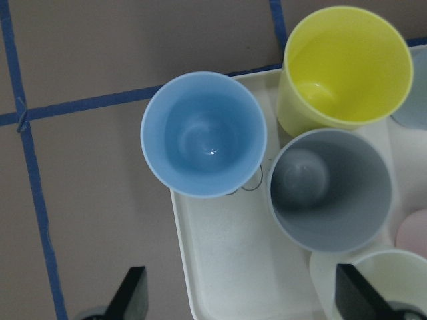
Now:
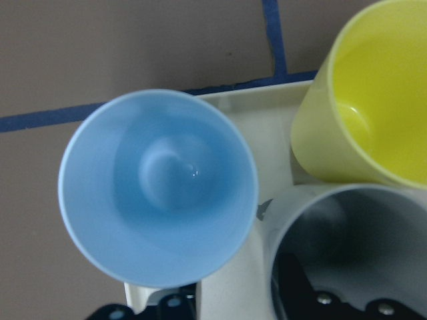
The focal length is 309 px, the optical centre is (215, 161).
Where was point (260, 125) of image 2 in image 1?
[272, 99]
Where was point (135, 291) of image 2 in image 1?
[183, 224]
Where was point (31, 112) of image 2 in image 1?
[102, 95]
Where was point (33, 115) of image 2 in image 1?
[104, 97]
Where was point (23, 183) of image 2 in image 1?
[96, 148]
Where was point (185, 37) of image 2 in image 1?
[215, 36]
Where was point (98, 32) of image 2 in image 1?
[150, 35]
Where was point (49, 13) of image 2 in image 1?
[114, 22]
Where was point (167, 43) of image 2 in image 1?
[201, 41]
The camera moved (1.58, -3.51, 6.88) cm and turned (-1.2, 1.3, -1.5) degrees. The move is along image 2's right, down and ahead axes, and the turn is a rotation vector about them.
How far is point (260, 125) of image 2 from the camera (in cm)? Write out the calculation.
In image 1: (272, 99)
Lens distortion: small
With the camera's turn undone = (272, 99) rotated by (1.2, -1.3, 1.5) degrees = (267, 94)
Parallax in y = 94 - 125 = -31 px
Pixels from centre = 94 - 161 = -67 px
Depth = (focal length * move down - pixels from centre * move ahead) / parallax = (309 * (-3.51) - (-67) * 6.88) / (-31) = (-1084.59 - (-460.96)) / (-31) = -623.63 / (-31) = 20.1 cm
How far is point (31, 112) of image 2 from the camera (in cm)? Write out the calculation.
In image 1: (102, 95)
Lens distortion: small
With the camera's turn undone = (102, 95) rotated by (1.2, -1.3, 1.5) degrees = (95, 85)
Parallax in x = 95 - 31 = 64 px
Pixels from centre = 95 - 215 = -120 px
Depth = (focal length * move right - pixels from centre * move ahead) / parallax = (309 * 1.58 - (-120) * 6.88) / 64 = (488.22 - (-825.6)) / 64 = 1313.82 / 64 = 20.5 cm
